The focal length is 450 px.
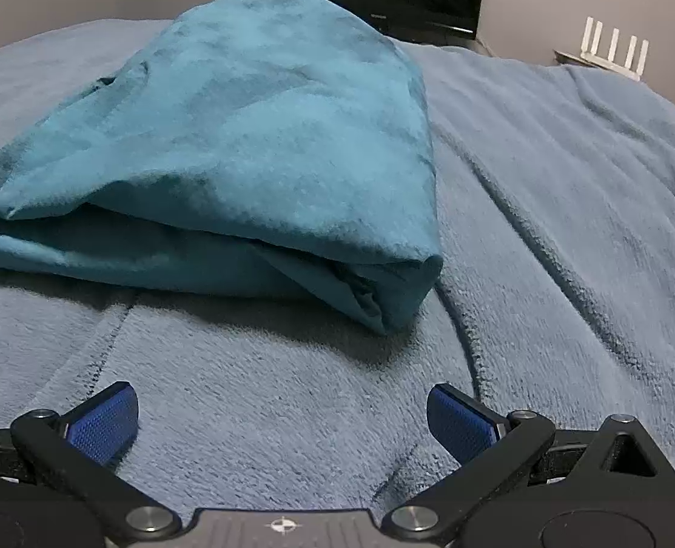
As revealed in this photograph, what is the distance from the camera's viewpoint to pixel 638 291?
0.782 ft

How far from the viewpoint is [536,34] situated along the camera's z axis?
5.152 feet

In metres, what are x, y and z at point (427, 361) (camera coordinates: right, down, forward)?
(0.040, 0.038, 0.196)

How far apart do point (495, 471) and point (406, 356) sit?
12.5cm

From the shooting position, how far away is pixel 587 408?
17.7 centimetres

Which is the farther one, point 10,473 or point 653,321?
point 653,321

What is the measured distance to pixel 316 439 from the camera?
15.9 cm

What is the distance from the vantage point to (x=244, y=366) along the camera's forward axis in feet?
0.587

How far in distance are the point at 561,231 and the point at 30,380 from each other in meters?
0.317

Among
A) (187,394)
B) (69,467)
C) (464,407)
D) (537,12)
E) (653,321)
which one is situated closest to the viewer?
(69,467)

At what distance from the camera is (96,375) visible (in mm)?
167

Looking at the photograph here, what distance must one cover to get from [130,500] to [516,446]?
7.0cm

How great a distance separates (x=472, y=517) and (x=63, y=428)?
83mm

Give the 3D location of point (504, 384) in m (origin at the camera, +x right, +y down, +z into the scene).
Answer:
(0.074, 0.047, 0.185)

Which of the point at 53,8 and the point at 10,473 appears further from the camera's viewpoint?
the point at 53,8

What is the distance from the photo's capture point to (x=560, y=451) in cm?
8.1

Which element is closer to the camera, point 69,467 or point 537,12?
point 69,467

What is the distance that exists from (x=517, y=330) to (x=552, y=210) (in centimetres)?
13.2

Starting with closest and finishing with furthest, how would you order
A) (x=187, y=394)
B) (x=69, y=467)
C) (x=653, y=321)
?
(x=69, y=467)
(x=187, y=394)
(x=653, y=321)

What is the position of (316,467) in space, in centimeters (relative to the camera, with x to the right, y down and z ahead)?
(-0.6, 6.9, 15.1)

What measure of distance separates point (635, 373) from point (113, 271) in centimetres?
26.4

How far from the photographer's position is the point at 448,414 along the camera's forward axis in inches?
4.56

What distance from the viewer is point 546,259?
0.255 m
